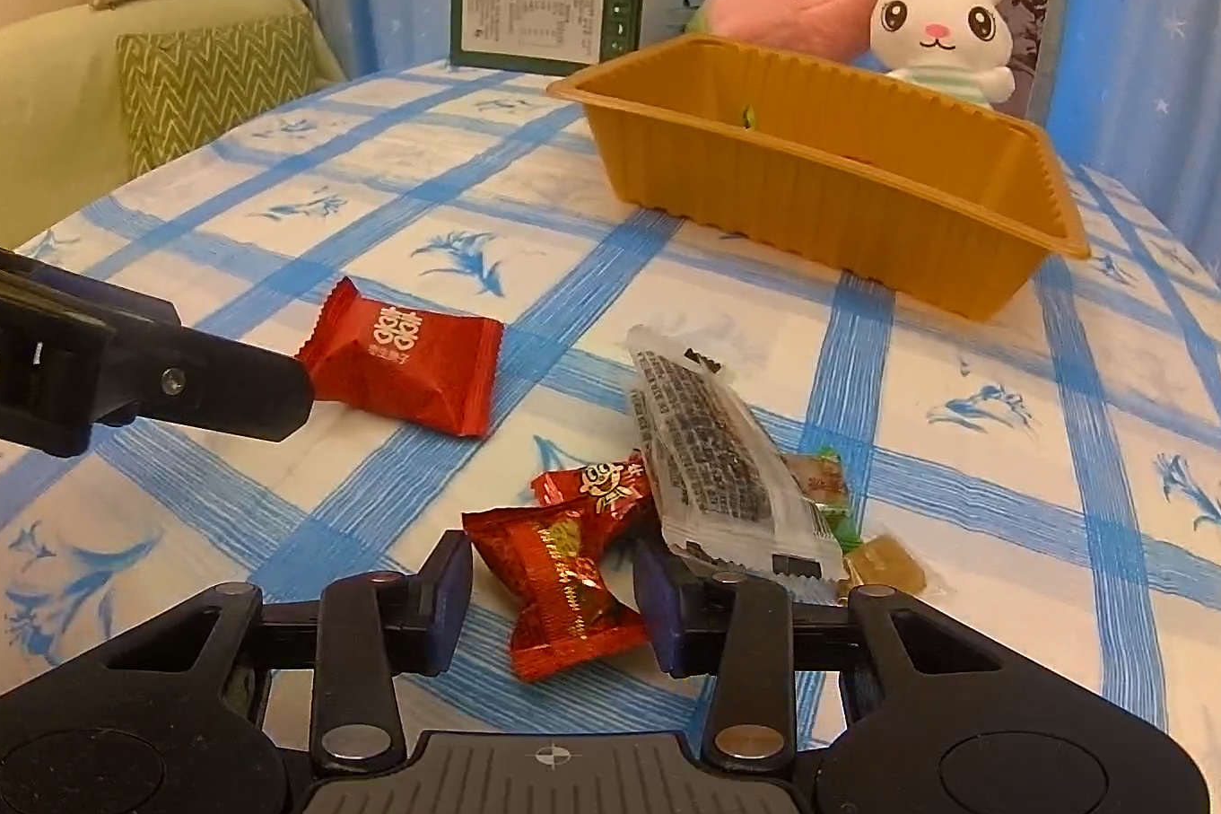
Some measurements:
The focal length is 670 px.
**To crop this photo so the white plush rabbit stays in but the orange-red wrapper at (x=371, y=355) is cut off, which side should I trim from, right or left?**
Left.

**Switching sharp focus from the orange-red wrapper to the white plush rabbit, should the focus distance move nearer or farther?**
Farther.

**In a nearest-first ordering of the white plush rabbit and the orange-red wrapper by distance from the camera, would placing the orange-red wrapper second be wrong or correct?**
Wrong.

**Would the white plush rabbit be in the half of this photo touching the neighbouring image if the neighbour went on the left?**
No.

